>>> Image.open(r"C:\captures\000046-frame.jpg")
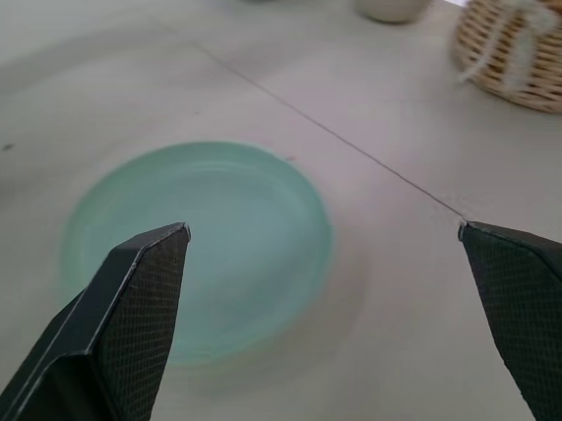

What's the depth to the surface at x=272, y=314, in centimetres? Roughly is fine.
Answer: ~25cm.
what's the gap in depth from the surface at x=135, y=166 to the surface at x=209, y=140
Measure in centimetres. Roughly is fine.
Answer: ~6cm.
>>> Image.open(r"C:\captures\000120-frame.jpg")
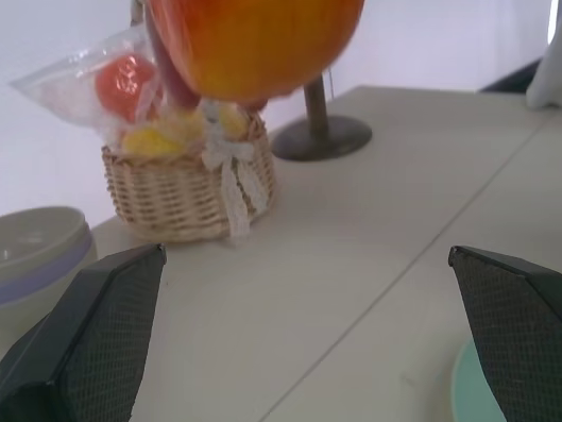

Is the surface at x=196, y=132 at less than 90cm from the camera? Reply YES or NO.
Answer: YES.
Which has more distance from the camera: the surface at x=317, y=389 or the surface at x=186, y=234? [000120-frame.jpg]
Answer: The surface at x=186, y=234.
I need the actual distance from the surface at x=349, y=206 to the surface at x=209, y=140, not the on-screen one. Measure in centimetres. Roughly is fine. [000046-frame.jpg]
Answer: ~15cm.
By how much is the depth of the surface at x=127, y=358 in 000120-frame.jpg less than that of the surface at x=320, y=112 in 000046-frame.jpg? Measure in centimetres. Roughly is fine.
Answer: 33cm.
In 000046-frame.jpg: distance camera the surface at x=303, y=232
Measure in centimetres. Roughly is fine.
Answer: ~29cm.
